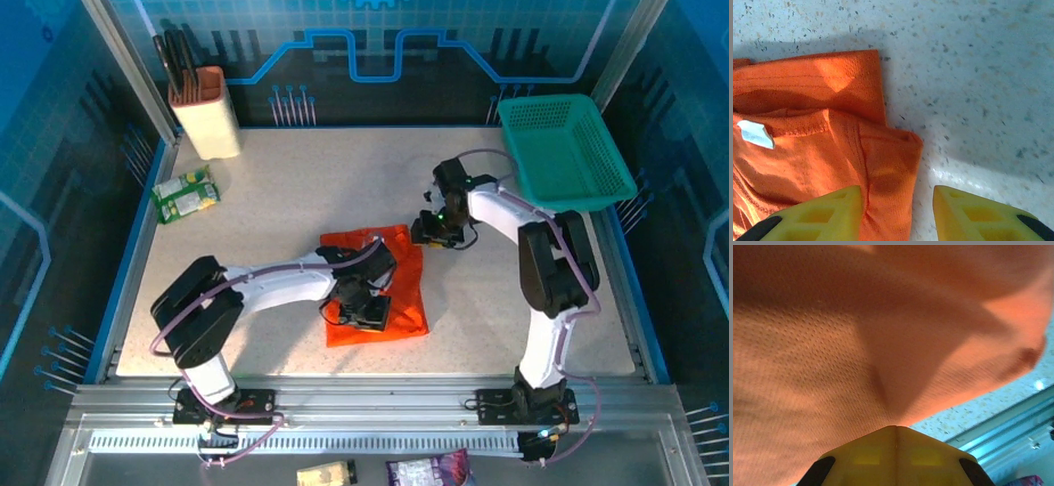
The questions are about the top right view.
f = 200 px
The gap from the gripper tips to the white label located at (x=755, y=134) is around 9.8 centimeters.
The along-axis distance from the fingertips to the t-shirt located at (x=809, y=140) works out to 3.4 centimeters.
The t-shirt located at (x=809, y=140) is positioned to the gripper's left.
